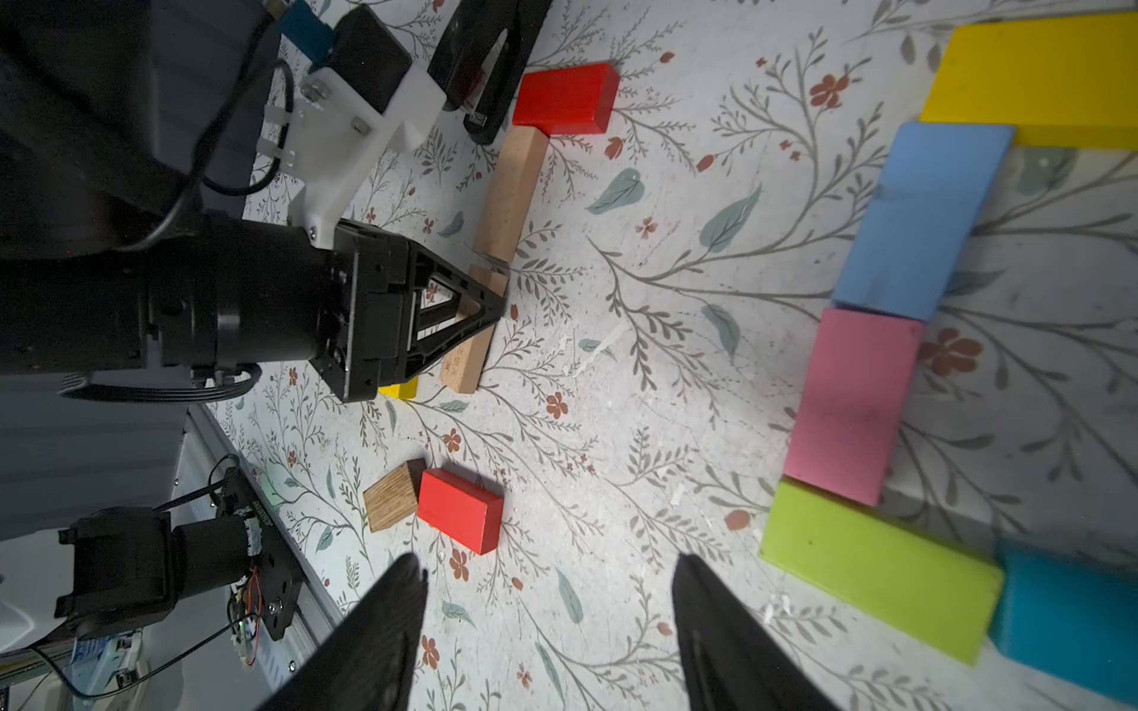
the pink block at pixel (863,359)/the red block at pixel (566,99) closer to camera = the pink block
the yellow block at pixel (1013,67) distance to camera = 5 in
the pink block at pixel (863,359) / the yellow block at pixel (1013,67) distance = 4 in
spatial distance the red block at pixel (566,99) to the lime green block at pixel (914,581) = 10 in
